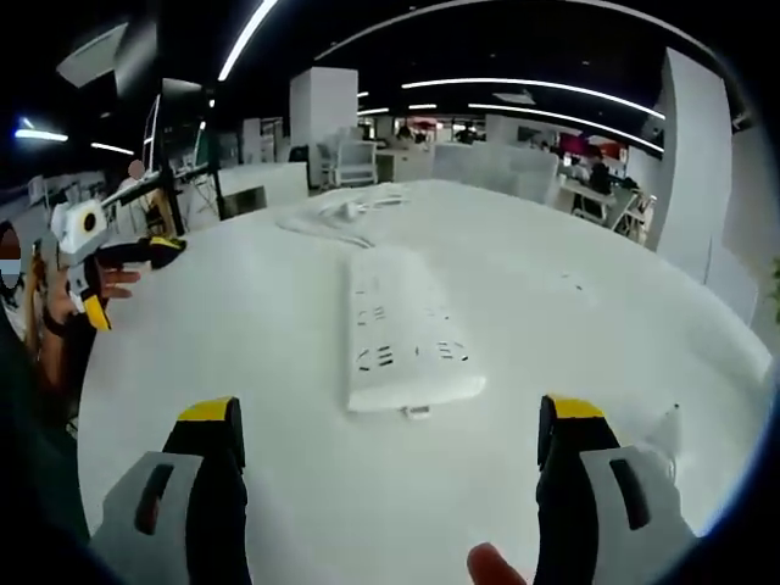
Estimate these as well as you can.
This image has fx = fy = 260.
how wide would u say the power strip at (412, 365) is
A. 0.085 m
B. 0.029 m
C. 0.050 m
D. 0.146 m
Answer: A
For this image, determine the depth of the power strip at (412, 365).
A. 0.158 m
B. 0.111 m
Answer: A
